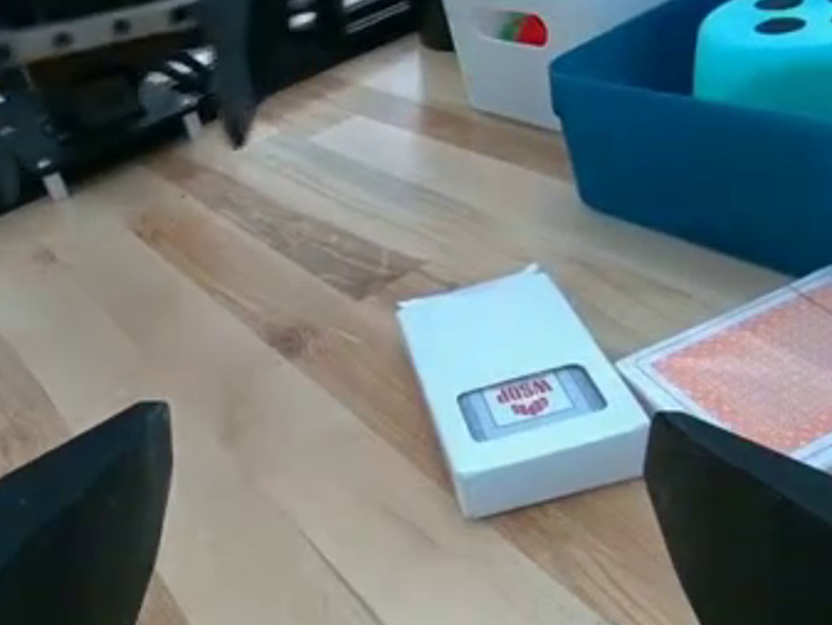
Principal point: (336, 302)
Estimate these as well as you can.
Locate the white card pack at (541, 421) in 3D relative to the camera. Output x, y, z in millimetres, where the axes are x right, y down, z forward. [63, 37, 247]
From the gripper camera's point of view, where exactly is the cyan die? Please answer with x, y, z in millimetres using the axes x right, y down, z forward. [169, -87, 274]
